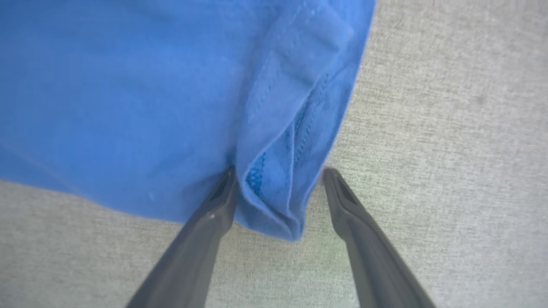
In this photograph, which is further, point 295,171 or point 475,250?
point 475,250

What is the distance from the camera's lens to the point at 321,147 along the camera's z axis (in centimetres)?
8.6

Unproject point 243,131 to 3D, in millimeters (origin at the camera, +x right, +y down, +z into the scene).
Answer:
(-11, -8, 78)

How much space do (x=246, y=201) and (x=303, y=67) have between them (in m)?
0.057

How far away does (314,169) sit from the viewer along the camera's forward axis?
3.44 inches

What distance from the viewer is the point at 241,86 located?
81mm

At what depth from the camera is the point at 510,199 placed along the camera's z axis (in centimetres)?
10.5

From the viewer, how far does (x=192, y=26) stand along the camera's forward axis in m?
0.075

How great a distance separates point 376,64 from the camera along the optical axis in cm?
8.7

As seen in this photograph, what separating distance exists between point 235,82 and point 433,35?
86 millimetres

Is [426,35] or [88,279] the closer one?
[426,35]

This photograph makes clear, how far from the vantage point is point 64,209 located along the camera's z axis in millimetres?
96

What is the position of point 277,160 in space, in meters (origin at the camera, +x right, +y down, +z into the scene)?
(0.001, 0.003, 0.083)

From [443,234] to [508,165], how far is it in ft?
0.157

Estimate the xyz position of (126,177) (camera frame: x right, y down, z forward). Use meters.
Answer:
(-0.061, 0.010, 0.086)

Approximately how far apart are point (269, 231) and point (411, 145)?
0.076 meters

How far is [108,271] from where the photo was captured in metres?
0.106

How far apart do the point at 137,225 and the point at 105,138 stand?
44 mm

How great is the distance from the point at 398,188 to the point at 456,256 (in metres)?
0.057

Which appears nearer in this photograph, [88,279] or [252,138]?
[252,138]

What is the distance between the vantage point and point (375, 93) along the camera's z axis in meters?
0.090
